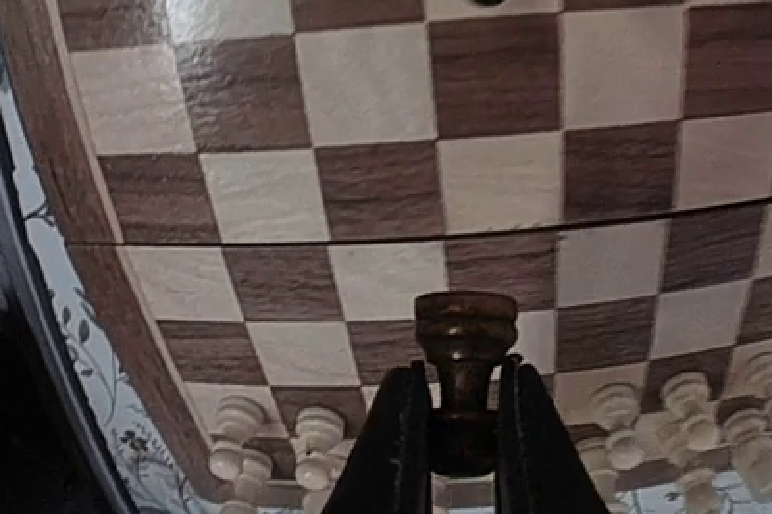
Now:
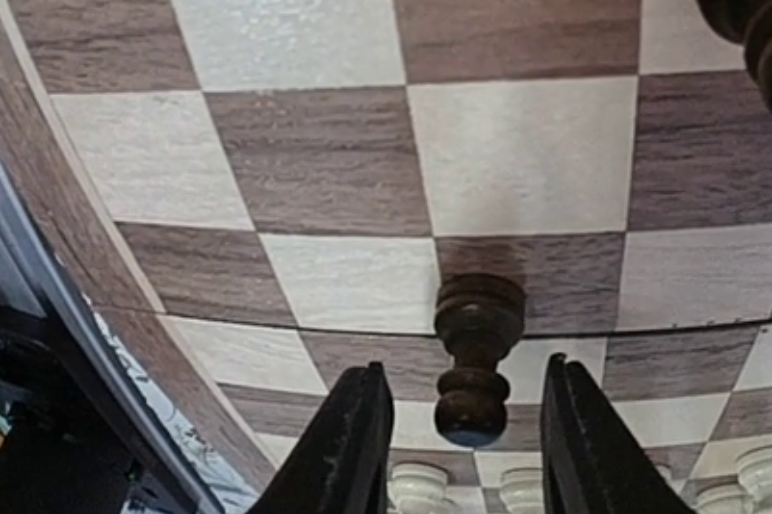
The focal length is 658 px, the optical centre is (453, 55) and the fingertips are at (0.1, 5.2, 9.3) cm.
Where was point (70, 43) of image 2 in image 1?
[91, 14]
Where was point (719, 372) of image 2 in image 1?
[539, 283]
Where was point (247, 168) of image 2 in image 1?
[195, 99]
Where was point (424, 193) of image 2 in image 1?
[305, 111]
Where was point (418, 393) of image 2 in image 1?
[309, 312]
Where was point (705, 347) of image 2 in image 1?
[520, 253]
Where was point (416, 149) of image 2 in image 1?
[300, 78]
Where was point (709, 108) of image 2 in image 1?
[474, 43]
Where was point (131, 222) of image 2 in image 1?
[110, 154]
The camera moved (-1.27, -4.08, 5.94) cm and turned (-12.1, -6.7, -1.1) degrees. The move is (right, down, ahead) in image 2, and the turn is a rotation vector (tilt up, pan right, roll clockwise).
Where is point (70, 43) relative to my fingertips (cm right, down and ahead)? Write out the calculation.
In image 1: (91, 14)
Lens distortion: large, but it has little effect on this depth
With the camera's turn undone = (91, 14) rotated by (12.1, 6.7, 1.1) degrees = (177, -130)
Parallax in y = -130 - 43 = -173 px
Pixels from centre = -130 - 55 = -185 px
Depth = (focal length * move down - pixels from centre * move ahead) / parallax = (658 * (-4.08) - (-185) * 5.94) / (-173) = (-2684.64 - (-1098.9)) / (-173) = -1585.74 / (-173) = 9.2 cm
Right of the camera: about -6.0 cm
Down from the camera: about -0.2 cm
Offset = (right, down, depth) - fingertips = (-6.0, -0.2, 9.2) - (0.1, 5.2, 9.3) = (-6.1, -5.4, -0.1) cm
If I closed now, would that point be between the fingertips? no
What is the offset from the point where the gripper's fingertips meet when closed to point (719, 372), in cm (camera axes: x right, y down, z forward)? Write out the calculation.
In image 1: (539, 283)
Lens distortion: too large to triangulate
Depth: about 12.1 cm
Right of the camera: about 5.6 cm
Down from the camera: about 6.7 cm
Offset = (right, down, depth) - fingertips = (5.6, 6.7, 12.1) - (0.1, 5.2, 9.3) = (5.5, 1.5, 2.8) cm
If I closed now, would that point be between the fingertips? no
